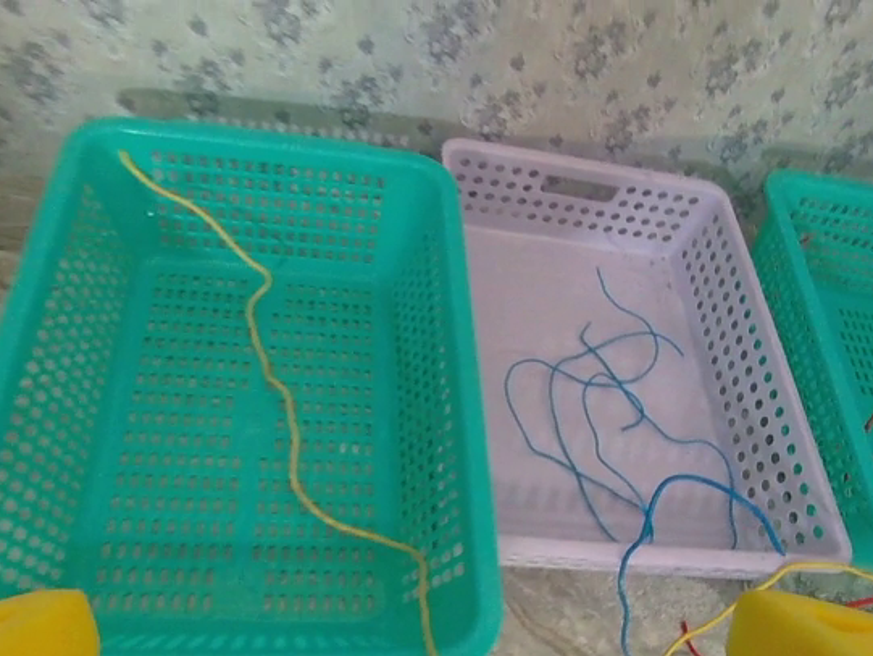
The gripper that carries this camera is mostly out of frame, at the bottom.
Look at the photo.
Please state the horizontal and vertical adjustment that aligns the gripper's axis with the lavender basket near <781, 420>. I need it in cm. 26.5 cm to the right / 14.1 cm down
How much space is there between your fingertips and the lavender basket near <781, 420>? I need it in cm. Roughly 44.4 cm
